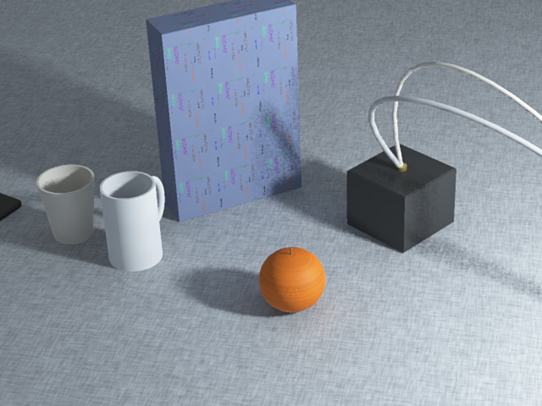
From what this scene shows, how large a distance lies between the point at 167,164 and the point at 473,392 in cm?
54.0

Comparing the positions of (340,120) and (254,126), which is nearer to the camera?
(254,126)

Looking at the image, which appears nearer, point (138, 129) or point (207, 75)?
point (207, 75)

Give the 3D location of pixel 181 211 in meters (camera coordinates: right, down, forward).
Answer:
(-0.122, 0.011, 1.650)

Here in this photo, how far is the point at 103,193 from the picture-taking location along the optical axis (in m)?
1.52

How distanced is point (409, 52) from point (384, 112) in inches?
8.90

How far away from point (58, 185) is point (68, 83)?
17.52 inches

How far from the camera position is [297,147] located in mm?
1686

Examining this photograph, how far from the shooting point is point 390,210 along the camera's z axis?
1.56 m

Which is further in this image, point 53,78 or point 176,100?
point 53,78

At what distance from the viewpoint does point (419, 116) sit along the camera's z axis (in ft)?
6.20

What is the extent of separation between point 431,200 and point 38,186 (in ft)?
1.69

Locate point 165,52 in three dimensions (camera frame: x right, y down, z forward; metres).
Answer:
(-0.133, -0.190, 1.523)

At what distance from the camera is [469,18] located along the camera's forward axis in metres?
2.20

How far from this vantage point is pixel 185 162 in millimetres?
1615

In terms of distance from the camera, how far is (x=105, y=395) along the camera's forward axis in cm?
136.0

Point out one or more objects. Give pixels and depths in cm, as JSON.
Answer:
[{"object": "mug", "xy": [133, 219], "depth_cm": 152.2}]

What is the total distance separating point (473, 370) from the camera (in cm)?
137.1
